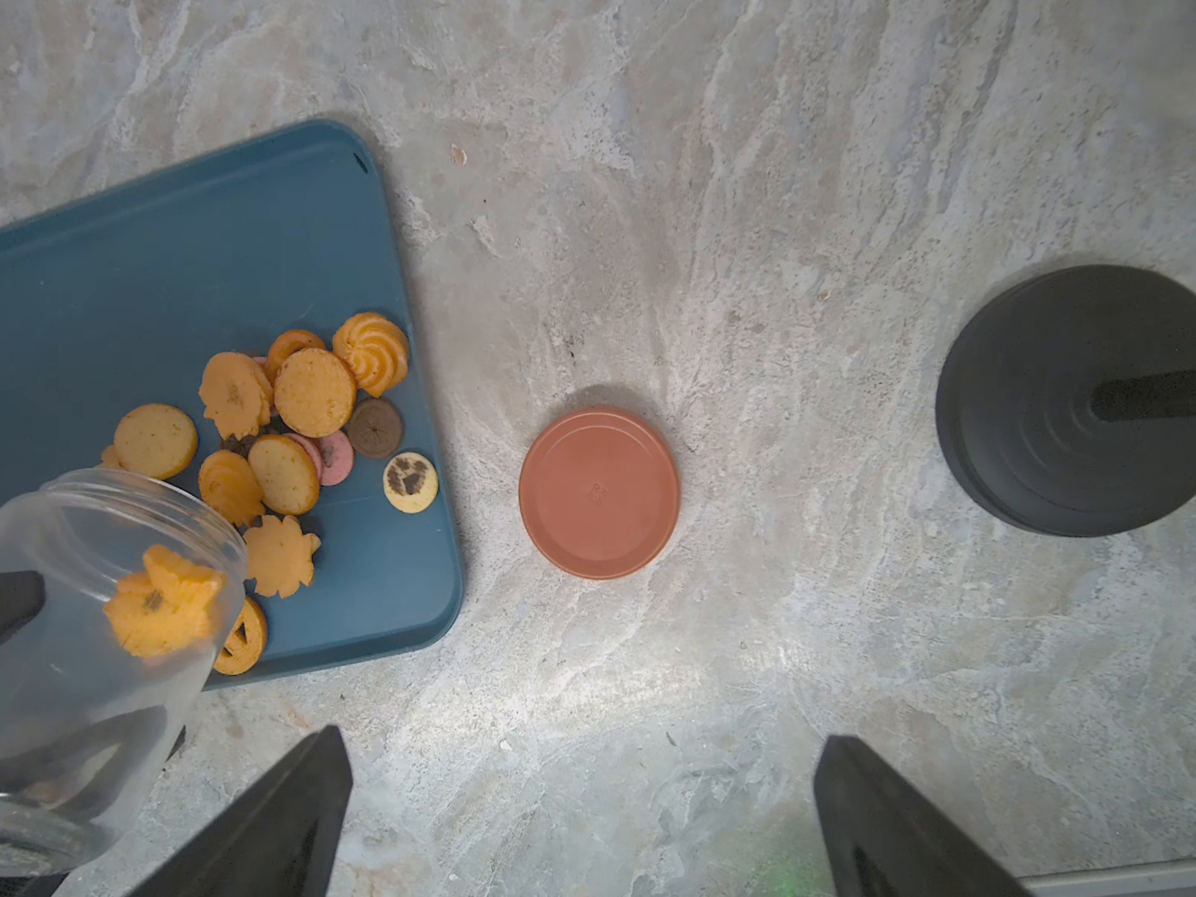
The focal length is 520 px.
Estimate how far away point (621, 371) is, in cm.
27.4
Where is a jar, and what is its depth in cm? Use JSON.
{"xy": [12, 769], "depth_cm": 14.7}
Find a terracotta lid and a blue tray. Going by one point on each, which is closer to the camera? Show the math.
Terracotta lid: at (599, 480), depth ≈ 26.3 cm
Blue tray: at (69, 319), depth ≈ 31.3 cm
Depths: 26.3 < 31.3
Closer to the camera: terracotta lid
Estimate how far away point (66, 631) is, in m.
0.165
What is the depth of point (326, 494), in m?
0.296
